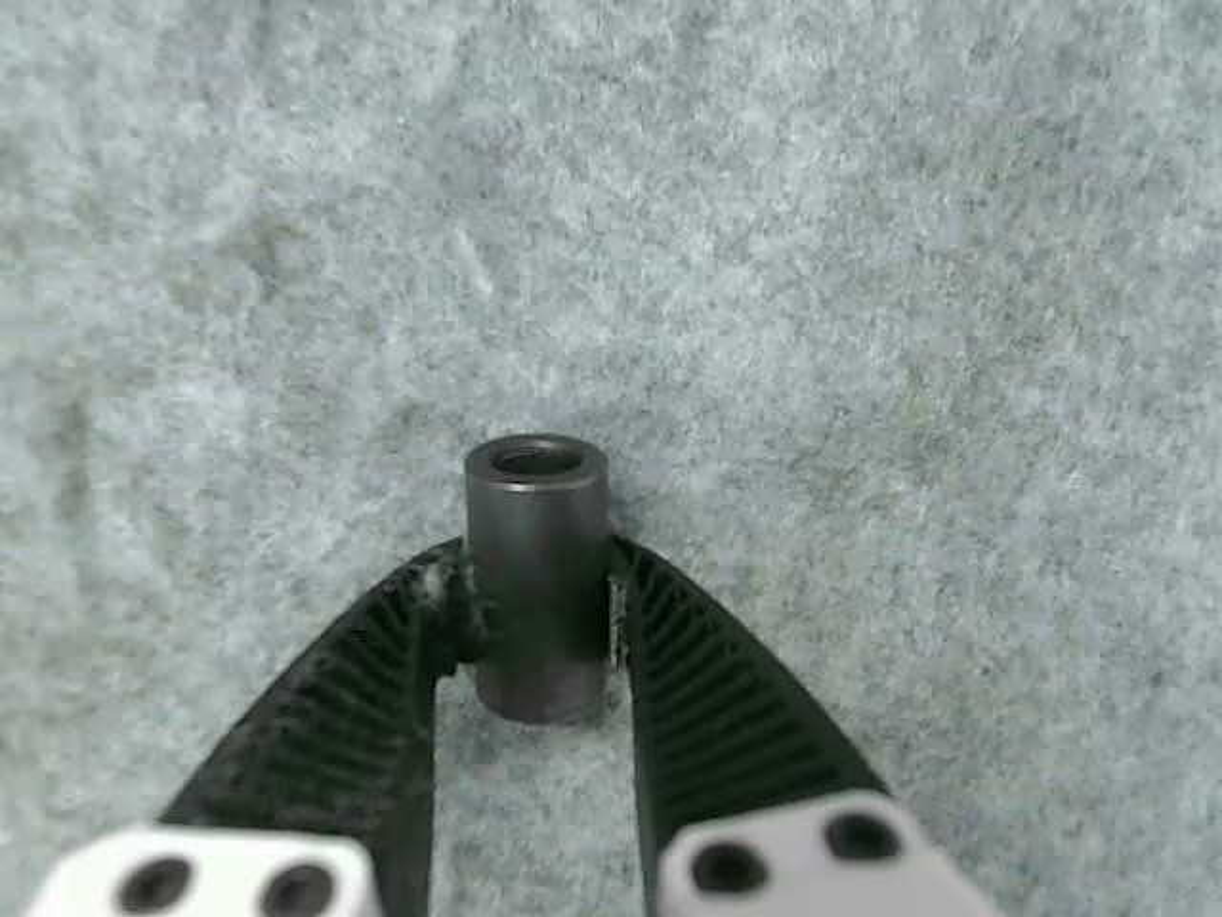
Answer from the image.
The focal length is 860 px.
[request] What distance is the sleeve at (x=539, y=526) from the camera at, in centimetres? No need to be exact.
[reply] Close to 11 centimetres.
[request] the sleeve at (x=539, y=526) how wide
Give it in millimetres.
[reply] About 17 millimetres across.
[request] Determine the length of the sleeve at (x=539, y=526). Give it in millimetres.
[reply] Somewhere around 39 millimetres.
